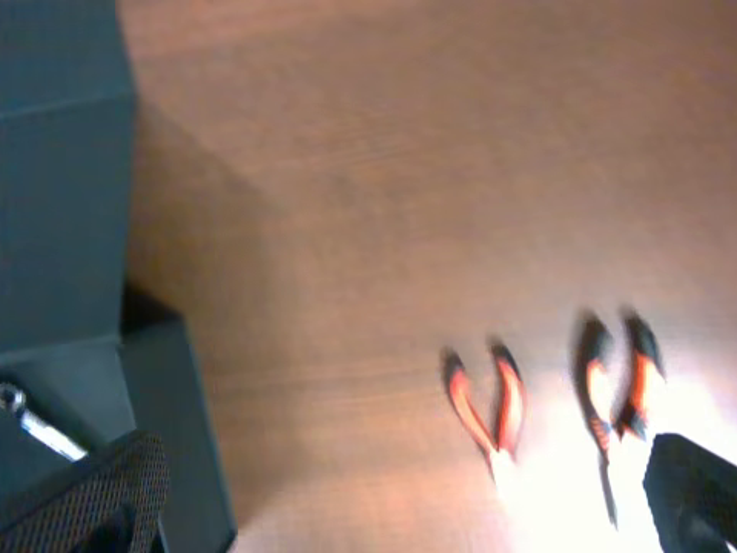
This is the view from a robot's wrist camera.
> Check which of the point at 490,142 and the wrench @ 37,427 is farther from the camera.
the wrench @ 37,427
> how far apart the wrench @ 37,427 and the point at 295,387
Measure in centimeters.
approximately 19.8 centimeters
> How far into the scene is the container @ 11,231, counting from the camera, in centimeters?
approximately 34.5 centimeters
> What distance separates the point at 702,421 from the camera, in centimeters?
approximately 34.9 centimeters
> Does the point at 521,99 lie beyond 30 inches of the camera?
no
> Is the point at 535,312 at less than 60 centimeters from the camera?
yes
